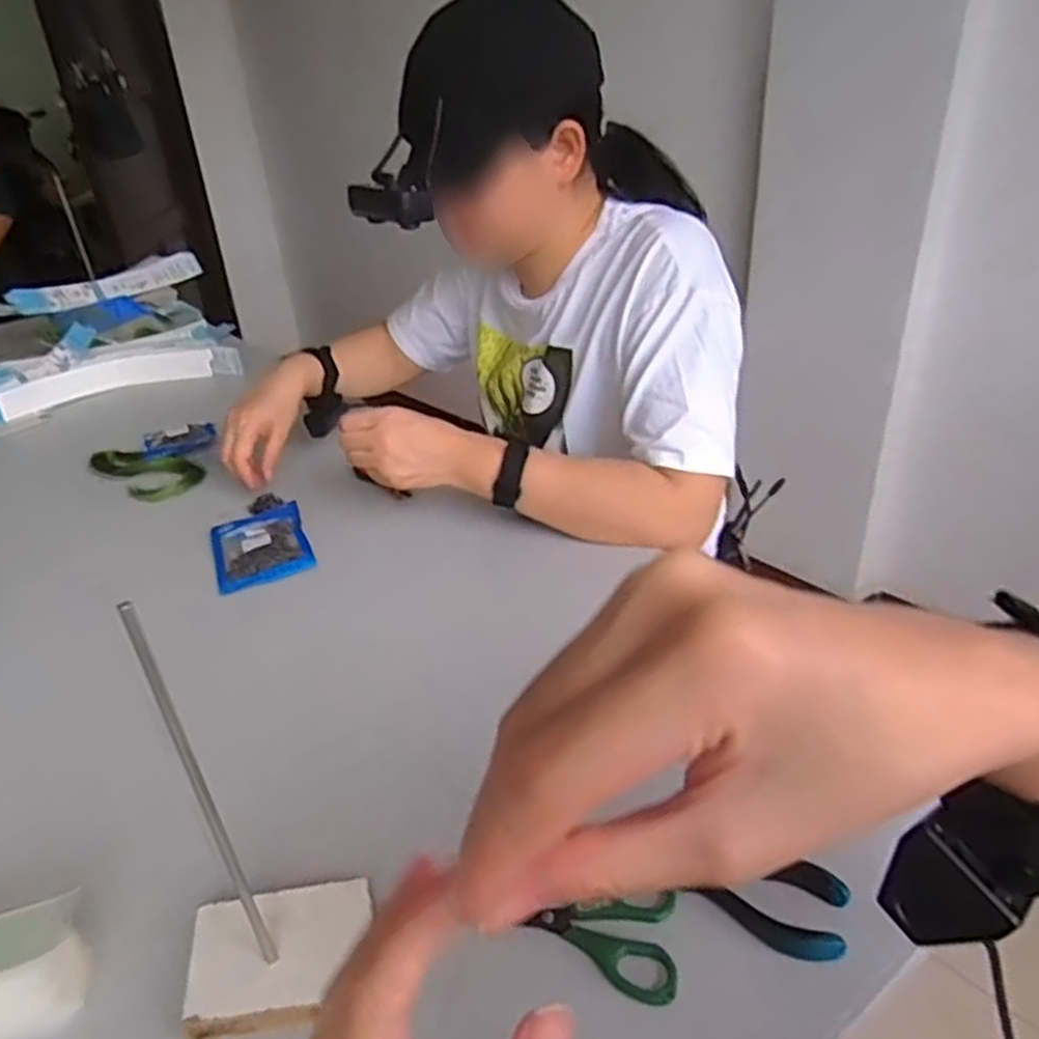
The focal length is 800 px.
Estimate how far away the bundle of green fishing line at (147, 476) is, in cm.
103.5
